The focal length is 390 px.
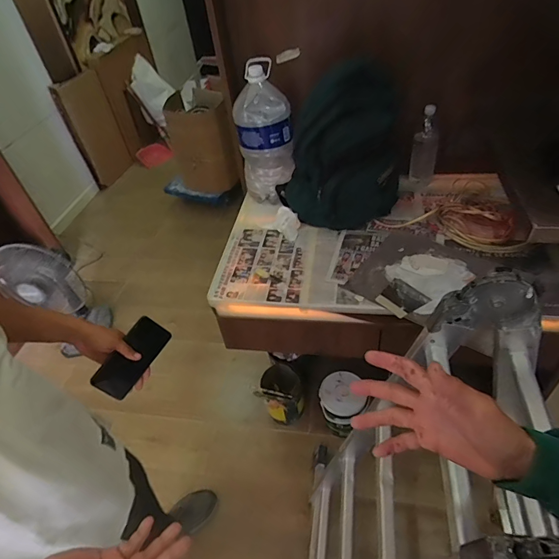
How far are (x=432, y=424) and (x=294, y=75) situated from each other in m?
1.13

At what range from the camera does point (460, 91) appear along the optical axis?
42.23 inches

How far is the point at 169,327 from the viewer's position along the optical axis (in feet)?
6.49

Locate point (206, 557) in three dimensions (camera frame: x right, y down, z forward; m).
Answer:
(-0.230, 0.877, 1.230)

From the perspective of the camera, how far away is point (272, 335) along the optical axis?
1111mm

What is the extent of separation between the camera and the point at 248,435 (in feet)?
5.34

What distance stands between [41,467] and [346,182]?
3.206 feet

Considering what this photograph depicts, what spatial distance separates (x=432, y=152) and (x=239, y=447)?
4.366ft

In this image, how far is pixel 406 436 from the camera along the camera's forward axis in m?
0.42

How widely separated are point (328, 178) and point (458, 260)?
42.3cm

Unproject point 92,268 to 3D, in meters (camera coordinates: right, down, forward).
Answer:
(-1.121, -0.066, 2.329)

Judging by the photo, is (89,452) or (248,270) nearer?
(89,452)

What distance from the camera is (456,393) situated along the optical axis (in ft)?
1.12

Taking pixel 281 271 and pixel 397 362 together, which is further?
pixel 281 271

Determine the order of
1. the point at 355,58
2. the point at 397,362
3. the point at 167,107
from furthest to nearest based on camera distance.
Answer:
the point at 167,107 > the point at 355,58 > the point at 397,362

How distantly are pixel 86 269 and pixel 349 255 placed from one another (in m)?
1.86

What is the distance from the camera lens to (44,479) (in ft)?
1.89

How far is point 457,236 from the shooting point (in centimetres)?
109.9

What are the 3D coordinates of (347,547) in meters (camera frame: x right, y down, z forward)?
(0.157, 0.624, 0.907)

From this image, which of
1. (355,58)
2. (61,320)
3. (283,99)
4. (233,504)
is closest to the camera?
(61,320)

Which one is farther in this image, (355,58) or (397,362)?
(355,58)

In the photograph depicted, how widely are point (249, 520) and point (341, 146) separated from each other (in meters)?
1.28

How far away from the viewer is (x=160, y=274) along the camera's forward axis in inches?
92.51
